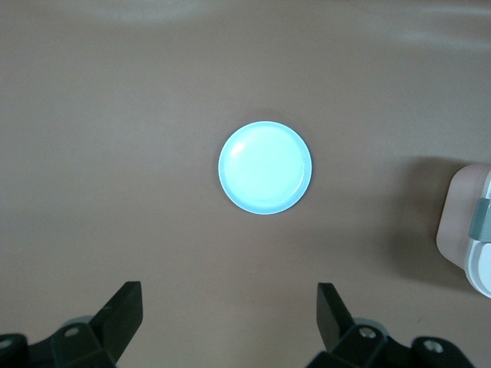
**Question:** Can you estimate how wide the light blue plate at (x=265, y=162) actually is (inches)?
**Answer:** 7.3 in

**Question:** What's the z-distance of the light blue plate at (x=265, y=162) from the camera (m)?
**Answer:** 0.602 m

